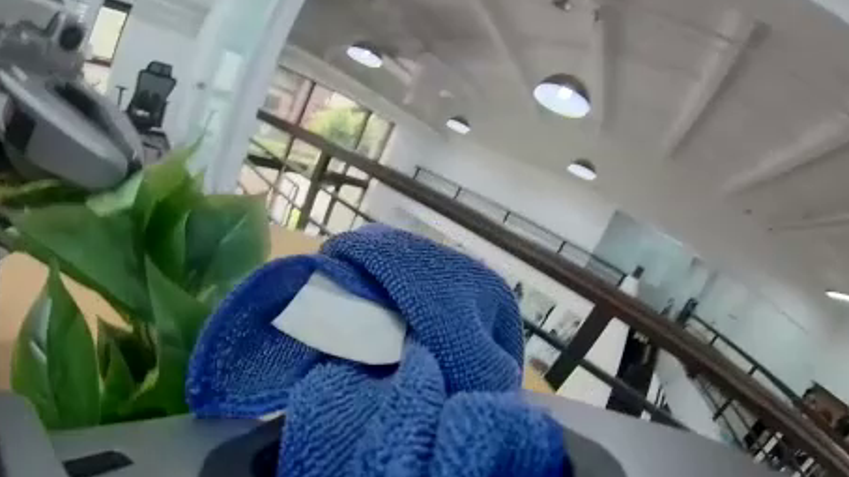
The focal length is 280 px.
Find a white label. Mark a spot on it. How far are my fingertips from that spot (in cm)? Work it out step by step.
Where the fingertips would meet: at (398, 376), depth ~ 10.7 cm
White label: at (341, 315), depth ~ 7.3 cm
Forward = object depth - fingertip depth = 7.3 - 10.7 = -3.4 cm
Right of the fingertips ~ -1.3 cm
Down from the fingertips ~ -3.4 cm
Total distance = sqrt(forward**2 + right**2 + down**2) = sqrt((-3.4)**2 + (-1.3)**2 + (-3.4)**2) = 5.0 cm
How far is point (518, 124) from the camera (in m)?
5.36
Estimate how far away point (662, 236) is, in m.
4.50
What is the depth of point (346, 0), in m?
3.54
